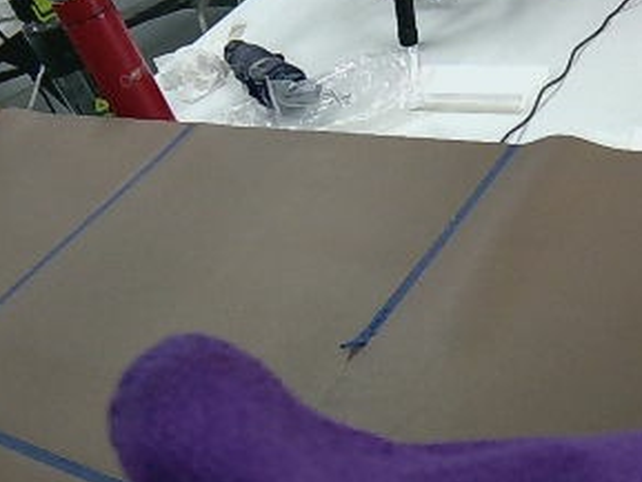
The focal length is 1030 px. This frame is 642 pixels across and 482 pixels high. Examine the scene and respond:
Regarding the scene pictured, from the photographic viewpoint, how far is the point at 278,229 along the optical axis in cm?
87.9

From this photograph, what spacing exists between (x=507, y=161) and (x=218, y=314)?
262 mm

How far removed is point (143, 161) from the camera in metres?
1.086

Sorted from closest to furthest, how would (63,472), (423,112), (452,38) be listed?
1. (63,472)
2. (423,112)
3. (452,38)

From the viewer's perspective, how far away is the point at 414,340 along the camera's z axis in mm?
700

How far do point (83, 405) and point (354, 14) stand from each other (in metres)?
0.826

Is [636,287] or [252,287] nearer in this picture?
[636,287]

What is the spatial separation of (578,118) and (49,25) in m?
0.671

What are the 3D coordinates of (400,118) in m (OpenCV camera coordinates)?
(0.091, -0.138, 1.167)

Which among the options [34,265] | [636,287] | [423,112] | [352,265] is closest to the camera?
[636,287]

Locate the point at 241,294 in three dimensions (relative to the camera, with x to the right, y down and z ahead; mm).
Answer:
(-63, 43, 825)

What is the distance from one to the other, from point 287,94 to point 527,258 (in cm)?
57.8

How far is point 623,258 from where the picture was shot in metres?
0.681

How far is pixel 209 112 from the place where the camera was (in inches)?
53.62

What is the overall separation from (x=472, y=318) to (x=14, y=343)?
419 millimetres

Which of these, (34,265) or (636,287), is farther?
(34,265)

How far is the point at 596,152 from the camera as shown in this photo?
0.788 meters

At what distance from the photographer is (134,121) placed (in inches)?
46.34

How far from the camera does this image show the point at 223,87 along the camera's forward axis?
1410 millimetres

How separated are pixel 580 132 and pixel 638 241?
347 millimetres

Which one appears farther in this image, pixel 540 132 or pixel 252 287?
pixel 540 132

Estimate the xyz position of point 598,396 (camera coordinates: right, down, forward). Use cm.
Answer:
(16.4, 9.2, 59.5)

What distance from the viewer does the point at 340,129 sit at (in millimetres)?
1186
